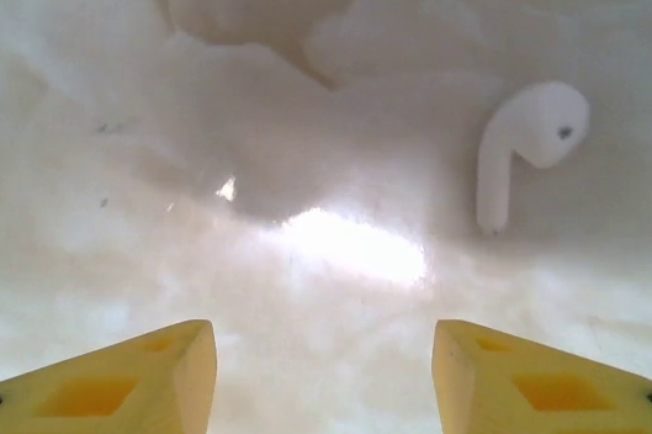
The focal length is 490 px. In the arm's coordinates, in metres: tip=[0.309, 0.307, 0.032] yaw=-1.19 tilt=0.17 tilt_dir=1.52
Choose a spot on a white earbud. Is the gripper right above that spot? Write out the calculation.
White earbud: pixel (541, 123)
Where the gripper would land: (340, 269)
Error right in the picture ≈ 0.040 m
Error up in the picture ≈ 0.039 m
Picture right, in the arm's axes = (cos(yaw), sin(yaw)) = (cos(-1.19), sin(-1.19)) = (0.372, -0.928)
Picture up, in the arm's axes = (-sin(yaw), cos(yaw)) = (0.928, 0.372)
Move = error right × picture right + error up × picture up = 0.040 × (0.372, -0.928) + 0.039 × (0.928, 0.372) = (0.051, -0.023) m
New position = tip + move = (0.309, 0.307) + (0.051, -0.023) = (0.360, 0.284) m
Length of the move = √(0.051² + (-0.023)²) = 0.056 m
Lined up (within 0.02 m)? 0.056 ≥ 0.02, so no
